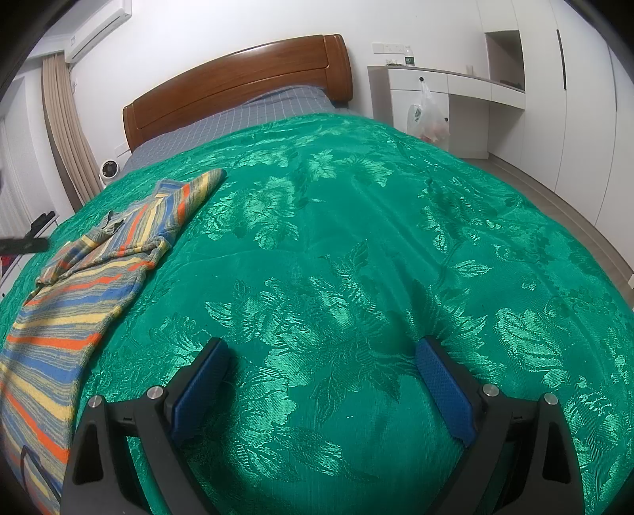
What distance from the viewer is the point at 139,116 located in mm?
1225

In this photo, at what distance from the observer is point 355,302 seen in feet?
0.376

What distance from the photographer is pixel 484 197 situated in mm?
165

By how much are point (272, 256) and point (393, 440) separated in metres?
0.123

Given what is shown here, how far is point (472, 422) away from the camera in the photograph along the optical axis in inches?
2.02

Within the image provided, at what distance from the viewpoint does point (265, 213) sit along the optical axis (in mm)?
198

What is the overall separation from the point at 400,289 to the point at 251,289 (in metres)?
0.080

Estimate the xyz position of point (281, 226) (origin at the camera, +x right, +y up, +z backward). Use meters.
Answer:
(-0.029, 0.033, -0.178)

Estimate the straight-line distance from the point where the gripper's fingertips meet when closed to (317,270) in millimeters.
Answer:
38

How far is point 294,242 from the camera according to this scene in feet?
0.523

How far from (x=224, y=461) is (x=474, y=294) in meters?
0.130

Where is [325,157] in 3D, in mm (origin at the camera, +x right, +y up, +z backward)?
(5, 137, -270)

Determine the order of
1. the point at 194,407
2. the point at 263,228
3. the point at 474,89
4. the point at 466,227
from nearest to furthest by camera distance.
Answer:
the point at 194,407
the point at 466,227
the point at 263,228
the point at 474,89

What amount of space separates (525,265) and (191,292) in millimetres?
199

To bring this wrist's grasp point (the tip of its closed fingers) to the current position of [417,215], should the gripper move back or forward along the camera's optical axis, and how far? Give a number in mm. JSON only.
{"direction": "forward", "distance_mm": 26}

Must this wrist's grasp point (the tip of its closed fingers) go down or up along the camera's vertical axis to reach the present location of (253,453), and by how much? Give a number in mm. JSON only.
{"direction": "down", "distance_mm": 31}

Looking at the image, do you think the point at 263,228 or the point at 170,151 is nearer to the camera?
the point at 263,228

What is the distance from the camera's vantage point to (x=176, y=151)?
1.015 metres

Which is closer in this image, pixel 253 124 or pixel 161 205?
pixel 161 205

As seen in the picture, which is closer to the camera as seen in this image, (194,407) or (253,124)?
(194,407)

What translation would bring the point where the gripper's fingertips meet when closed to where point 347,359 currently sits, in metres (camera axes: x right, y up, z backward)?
(0.010, 0.000, 0.035)

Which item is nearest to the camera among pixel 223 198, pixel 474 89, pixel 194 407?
pixel 194 407

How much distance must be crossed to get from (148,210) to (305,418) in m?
0.326

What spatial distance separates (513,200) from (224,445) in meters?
0.253

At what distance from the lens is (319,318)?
11.1 centimetres

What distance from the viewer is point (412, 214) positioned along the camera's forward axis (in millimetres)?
156

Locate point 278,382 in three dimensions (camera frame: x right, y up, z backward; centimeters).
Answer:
(-1.7, -4.5, -9.0)
